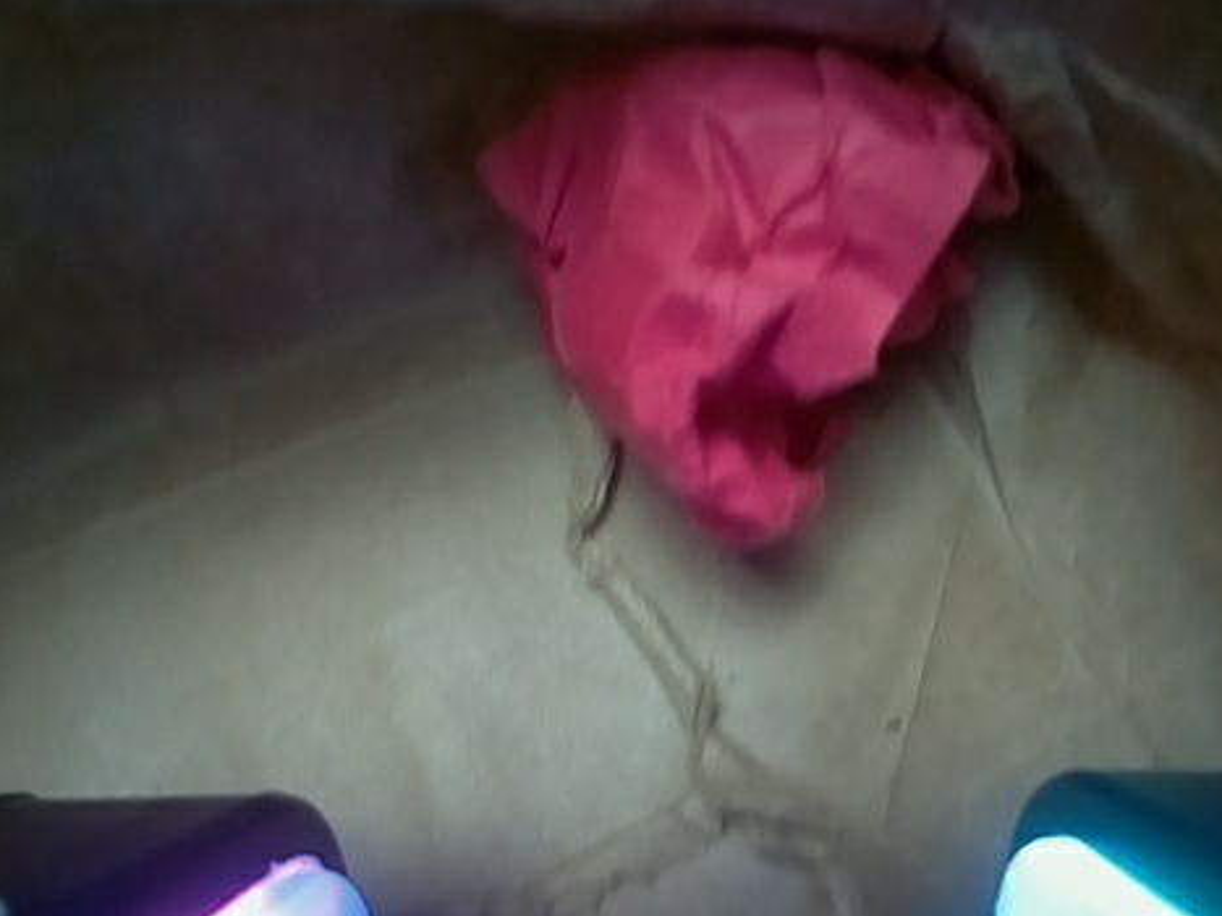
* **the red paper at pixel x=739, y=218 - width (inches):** 1.7
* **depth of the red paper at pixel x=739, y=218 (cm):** 7.5
